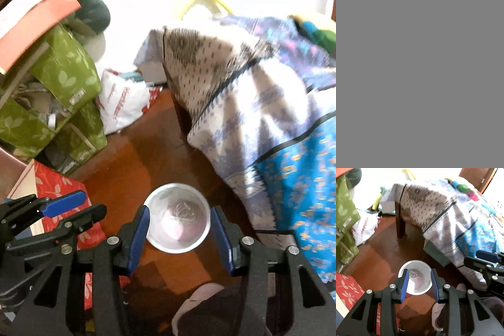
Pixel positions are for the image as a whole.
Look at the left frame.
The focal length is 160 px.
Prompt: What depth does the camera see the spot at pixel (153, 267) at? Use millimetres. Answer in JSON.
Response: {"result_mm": 518}

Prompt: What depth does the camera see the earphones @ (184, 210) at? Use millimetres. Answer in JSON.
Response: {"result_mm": 538}

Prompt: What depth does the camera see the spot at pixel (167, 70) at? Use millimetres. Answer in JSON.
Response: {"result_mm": 339}

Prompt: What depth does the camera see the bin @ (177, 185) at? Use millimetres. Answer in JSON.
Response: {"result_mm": 416}

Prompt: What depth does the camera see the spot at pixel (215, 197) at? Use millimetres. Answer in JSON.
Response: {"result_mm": 566}

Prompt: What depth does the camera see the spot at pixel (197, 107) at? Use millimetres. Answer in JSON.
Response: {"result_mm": 253}

